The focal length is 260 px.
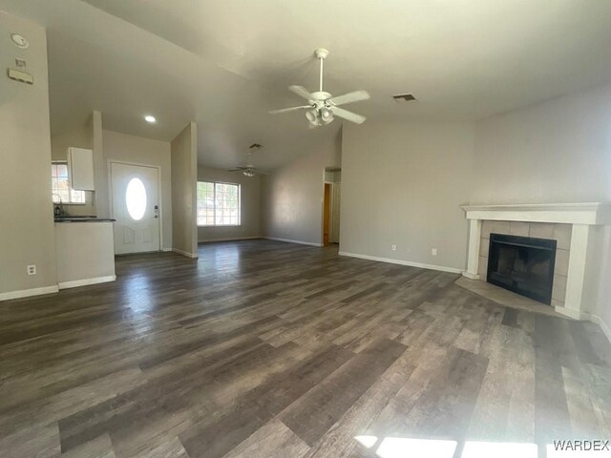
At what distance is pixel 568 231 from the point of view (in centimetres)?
321

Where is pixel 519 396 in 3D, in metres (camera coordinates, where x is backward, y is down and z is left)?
(-1.65, 1.05, -1.34)

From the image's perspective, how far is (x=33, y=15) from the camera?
3031 millimetres

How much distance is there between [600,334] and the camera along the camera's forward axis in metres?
2.60

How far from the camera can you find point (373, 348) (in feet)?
7.16

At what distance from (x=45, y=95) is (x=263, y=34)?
279 centimetres

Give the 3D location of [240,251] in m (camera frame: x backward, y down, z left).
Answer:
(-7.01, 0.60, 1.74)

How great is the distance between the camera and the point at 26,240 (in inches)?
125

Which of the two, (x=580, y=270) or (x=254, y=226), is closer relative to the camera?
(x=580, y=270)

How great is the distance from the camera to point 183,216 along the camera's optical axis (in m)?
6.21

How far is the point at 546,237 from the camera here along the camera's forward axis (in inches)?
137

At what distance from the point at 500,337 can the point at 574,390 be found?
735 mm

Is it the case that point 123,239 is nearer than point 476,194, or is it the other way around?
point 476,194

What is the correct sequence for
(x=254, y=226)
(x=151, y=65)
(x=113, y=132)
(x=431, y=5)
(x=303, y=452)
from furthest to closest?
(x=254, y=226)
(x=113, y=132)
(x=151, y=65)
(x=431, y=5)
(x=303, y=452)

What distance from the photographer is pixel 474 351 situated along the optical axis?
7.18 feet

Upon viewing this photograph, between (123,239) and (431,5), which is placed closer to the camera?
(431,5)

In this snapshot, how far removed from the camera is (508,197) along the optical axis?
4156 mm

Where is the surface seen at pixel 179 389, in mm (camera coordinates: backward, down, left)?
(-1638, 998, 785)

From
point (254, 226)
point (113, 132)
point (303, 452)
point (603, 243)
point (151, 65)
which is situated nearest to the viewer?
point (303, 452)

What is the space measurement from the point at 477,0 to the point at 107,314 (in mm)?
4425

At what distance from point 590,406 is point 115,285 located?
4.94 meters

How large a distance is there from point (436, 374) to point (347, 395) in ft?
2.33

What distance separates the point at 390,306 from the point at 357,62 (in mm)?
2964
